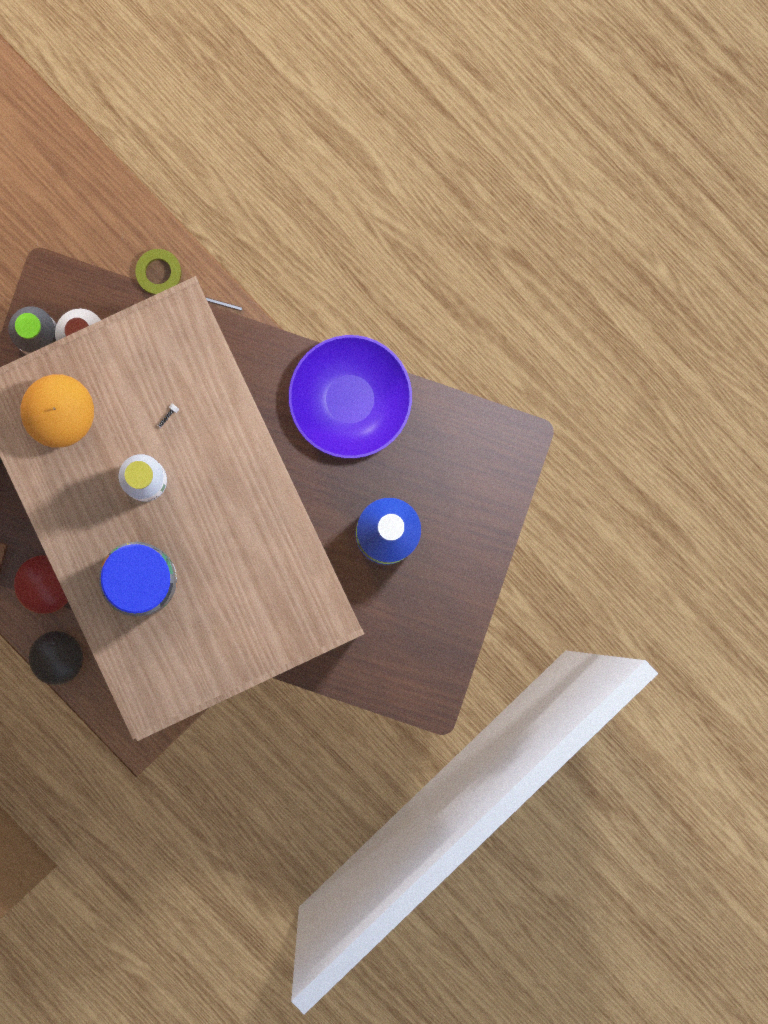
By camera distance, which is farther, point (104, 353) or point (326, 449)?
point (326, 449)

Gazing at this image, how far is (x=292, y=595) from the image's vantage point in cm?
372.2

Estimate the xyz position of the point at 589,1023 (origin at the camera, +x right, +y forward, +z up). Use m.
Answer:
(0.297, 4.838, -0.739)

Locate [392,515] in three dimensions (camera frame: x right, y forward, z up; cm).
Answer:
(1.0, 385.0, -0.4)

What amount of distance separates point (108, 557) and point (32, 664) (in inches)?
20.15

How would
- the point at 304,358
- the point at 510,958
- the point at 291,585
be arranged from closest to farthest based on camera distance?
the point at 291,585 → the point at 304,358 → the point at 510,958

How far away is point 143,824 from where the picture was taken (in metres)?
4.835

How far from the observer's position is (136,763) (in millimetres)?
4137

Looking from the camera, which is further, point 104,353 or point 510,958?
point 510,958

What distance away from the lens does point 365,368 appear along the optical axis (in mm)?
4150

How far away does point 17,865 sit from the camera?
4472 mm

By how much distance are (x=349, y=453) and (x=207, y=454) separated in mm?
417

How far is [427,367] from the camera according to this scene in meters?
4.864

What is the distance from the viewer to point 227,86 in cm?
487.2

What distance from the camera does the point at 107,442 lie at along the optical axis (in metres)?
3.724

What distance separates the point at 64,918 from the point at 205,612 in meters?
1.235

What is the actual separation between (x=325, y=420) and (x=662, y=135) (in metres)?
0.978
